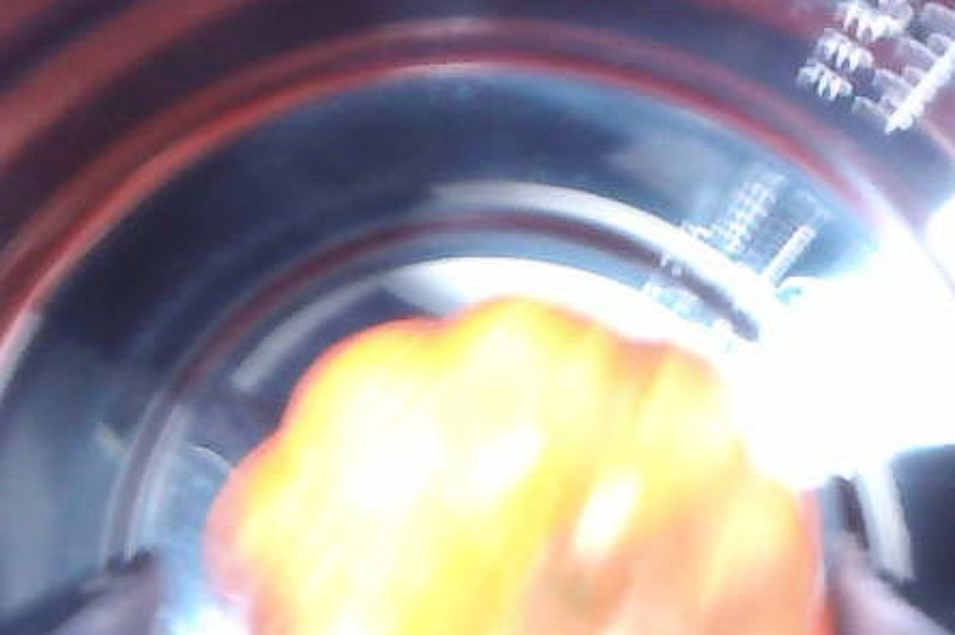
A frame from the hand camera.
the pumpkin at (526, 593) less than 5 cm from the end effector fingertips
yes
